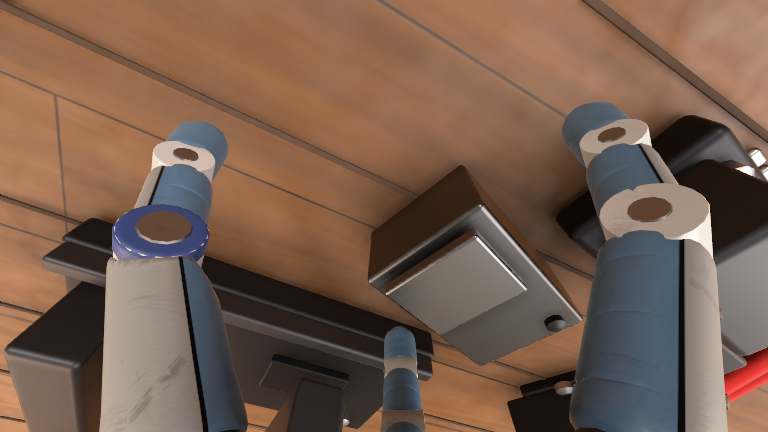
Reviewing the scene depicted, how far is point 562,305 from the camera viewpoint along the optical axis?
18.3 cm

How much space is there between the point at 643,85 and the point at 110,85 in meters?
0.288

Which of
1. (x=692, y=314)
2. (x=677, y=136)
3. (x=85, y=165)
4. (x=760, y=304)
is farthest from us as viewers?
(x=85, y=165)

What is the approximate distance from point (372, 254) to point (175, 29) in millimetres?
157

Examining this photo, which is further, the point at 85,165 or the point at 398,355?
the point at 85,165

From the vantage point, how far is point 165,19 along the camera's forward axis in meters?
0.147

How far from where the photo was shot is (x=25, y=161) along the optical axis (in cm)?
18.8

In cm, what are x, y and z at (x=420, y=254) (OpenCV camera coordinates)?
(2.0, 2.1, 16.2)

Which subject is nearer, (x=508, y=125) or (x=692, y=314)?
(x=692, y=314)

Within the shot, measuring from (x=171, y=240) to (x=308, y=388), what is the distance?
177 millimetres

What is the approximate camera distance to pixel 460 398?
344 millimetres

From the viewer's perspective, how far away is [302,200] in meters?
0.202

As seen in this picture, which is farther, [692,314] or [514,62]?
[514,62]

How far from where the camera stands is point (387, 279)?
6.79 inches

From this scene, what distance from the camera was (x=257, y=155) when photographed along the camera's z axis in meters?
0.185

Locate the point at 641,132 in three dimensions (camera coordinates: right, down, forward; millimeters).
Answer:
(70, -23, 82)

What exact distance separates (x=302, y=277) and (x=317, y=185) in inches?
3.38

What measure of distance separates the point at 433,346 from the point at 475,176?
181 millimetres

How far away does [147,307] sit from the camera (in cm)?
5.4

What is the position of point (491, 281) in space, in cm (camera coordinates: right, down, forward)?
(5.6, 3.4, 15.6)

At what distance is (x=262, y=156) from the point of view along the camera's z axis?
0.185 meters

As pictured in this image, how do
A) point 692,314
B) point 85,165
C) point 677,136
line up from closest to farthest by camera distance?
point 692,314 < point 677,136 < point 85,165

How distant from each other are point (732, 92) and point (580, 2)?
10.4 cm
